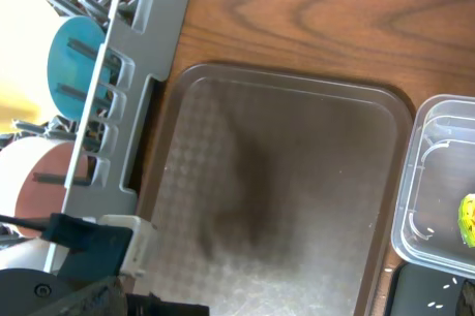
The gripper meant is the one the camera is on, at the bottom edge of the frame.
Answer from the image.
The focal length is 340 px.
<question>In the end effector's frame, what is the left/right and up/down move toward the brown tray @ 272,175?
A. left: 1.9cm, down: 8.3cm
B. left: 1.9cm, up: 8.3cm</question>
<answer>A</answer>
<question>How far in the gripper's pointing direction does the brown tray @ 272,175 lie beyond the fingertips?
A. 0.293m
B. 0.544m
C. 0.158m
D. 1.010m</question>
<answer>A</answer>
